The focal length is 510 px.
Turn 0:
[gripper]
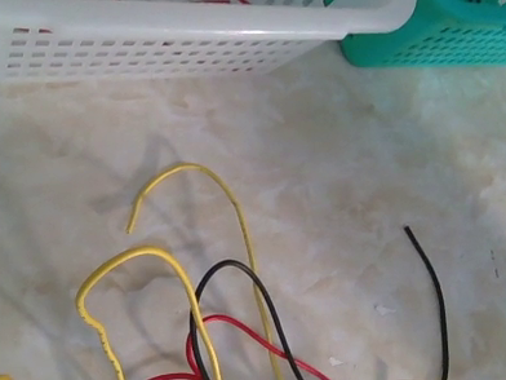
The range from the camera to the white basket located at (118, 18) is 198 millimeters.
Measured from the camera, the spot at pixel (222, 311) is 282 millimeters away.
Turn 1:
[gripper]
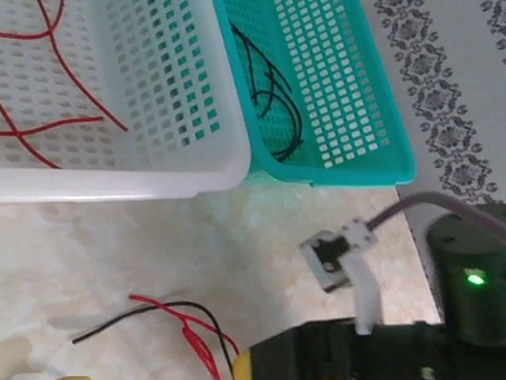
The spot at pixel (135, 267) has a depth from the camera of 388 millimeters.
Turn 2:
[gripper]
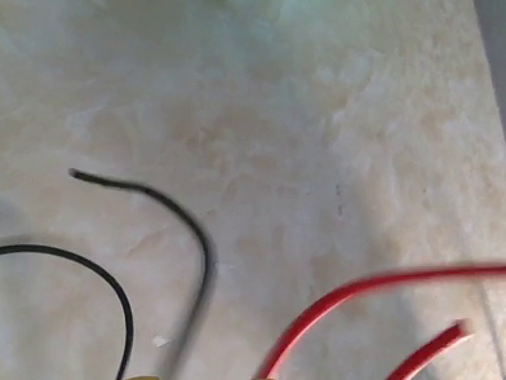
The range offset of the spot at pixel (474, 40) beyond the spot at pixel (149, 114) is 309 millimeters.
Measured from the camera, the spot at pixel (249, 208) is 289 millimeters away.
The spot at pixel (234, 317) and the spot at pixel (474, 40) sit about 436 millimeters from each other.
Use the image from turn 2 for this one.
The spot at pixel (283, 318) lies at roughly 295 millimeters from the camera.
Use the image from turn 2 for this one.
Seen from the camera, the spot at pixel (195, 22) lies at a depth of 281 millimeters.
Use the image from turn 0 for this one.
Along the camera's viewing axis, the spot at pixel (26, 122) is 274 millimeters out.
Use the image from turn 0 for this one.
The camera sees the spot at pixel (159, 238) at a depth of 282 millimeters.
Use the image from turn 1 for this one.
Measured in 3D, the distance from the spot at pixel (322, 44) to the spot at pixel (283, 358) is 411 millimeters.
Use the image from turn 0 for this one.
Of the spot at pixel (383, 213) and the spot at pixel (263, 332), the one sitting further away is the spot at pixel (383, 213).
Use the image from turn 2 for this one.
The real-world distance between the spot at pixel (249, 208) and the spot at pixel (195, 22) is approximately 106 millimeters.
